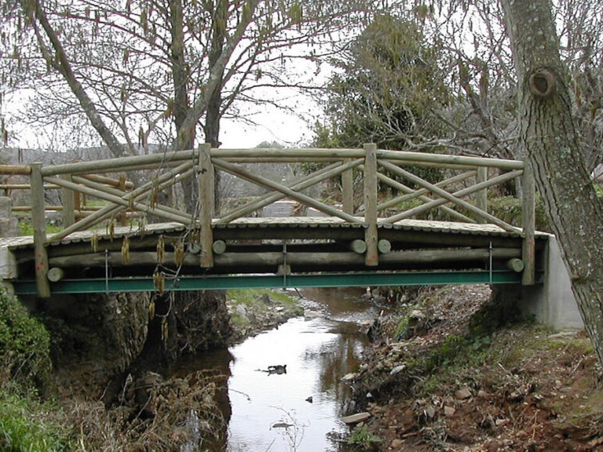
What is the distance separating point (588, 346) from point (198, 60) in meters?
6.59

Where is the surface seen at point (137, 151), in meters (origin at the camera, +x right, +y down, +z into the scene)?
(-3.41, -1.55, 14.12)

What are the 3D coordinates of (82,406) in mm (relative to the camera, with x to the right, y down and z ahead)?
(-2124, 1744, 6545)

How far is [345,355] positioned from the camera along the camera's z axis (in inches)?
486

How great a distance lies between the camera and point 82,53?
10.4 metres

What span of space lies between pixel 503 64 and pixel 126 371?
787 cm

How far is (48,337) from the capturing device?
735 cm

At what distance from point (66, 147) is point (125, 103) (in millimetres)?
9841

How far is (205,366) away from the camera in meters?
11.9

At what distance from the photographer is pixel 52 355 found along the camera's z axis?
307 inches

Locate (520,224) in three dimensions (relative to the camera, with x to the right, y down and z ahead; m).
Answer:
(3.57, -0.03, 11.22)

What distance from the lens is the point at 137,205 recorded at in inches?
267

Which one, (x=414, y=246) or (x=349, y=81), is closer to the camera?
(x=414, y=246)

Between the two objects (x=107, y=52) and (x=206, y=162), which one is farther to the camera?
(x=107, y=52)

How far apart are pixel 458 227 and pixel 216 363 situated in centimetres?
569

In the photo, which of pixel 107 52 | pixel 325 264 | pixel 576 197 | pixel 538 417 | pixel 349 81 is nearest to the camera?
pixel 576 197

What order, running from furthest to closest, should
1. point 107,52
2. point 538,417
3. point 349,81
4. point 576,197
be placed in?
point 349,81
point 107,52
point 538,417
point 576,197

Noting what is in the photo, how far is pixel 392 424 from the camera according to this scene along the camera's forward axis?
8.27m

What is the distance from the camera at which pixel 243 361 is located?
12.4m

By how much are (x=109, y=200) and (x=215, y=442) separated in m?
3.43

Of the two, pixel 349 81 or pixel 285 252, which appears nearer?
pixel 285 252

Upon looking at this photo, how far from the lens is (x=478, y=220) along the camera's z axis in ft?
34.9

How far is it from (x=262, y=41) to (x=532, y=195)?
4.09 meters
